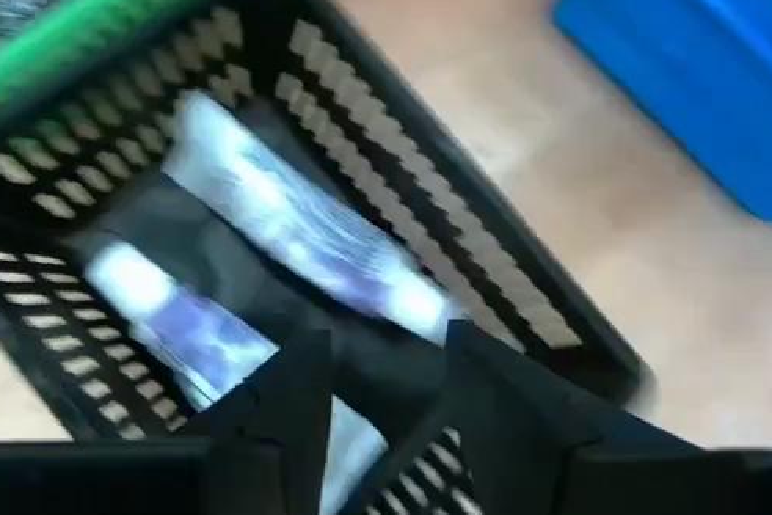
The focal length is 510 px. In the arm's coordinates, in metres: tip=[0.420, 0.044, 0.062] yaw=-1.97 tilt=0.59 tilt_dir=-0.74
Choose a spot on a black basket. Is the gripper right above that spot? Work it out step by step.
Black basket: at (22, 197)
Where the gripper would land: (327, 344)
Gap right in the image ≈ -0.090 m
Gap up in the image ≈ 0.038 m
Image right, in the arm's axes = (cos(yaw), sin(yaw)) = (cos(-1.97), sin(-1.97)) = (-0.389, -0.921)
Image up, in the arm's axes = (-sin(yaw), cos(yaw)) = (0.921, -0.389)
Move = gap right × image right + gap up × image up = -0.090 × (-0.389, -0.921) + 0.038 × (0.921, -0.389) = (0.070, 0.068) m
New position = tip + move = (0.420, 0.044) + (0.070, 0.068) = (0.490, 0.112) m
Length of the move = √(0.070² + 0.068²) = 0.098 m
Lined up (within 0.02 m)? 0.098 ≥ 0.02, so no
